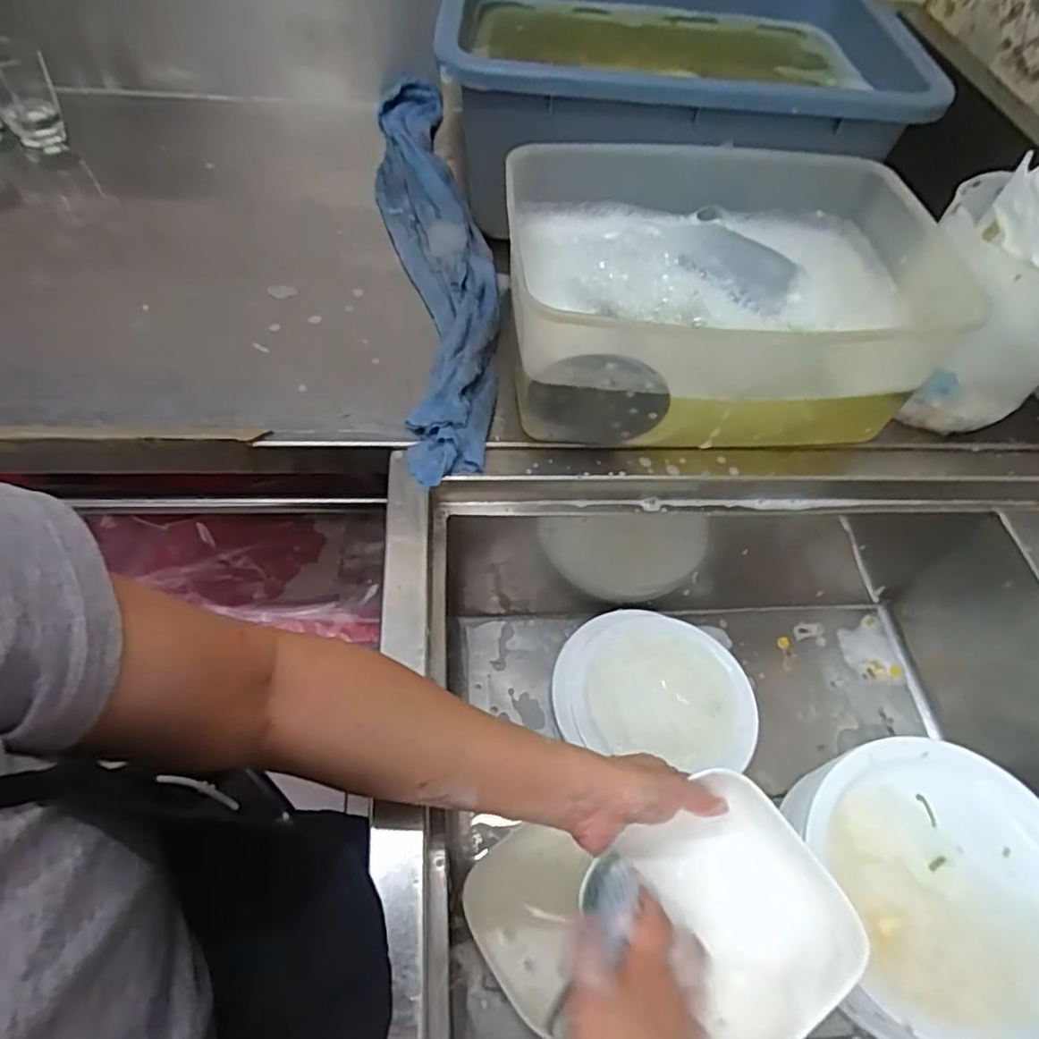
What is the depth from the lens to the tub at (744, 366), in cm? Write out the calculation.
Edge pixels: (512, 295), (985, 298)
True span across the view ≈ 43.5 cm
Span in the image = sqrt((985 - 512)^2 + (298 - 295)^2) = 473 px
Focal length ≈ 640 px
Distance = focal length * true span / span in the image = 640 * 43.5 / 473 = 58.9 cm
